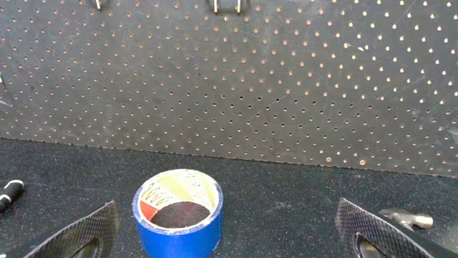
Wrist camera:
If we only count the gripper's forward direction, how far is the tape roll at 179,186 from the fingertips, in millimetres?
139 millimetres
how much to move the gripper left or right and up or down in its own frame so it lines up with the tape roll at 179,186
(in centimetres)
Left by 6.0 centimetres, then down by 11.5 centimetres
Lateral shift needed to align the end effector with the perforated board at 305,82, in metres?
Right by 0.100 metres
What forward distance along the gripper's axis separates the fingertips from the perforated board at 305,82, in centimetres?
23.7 centimetres
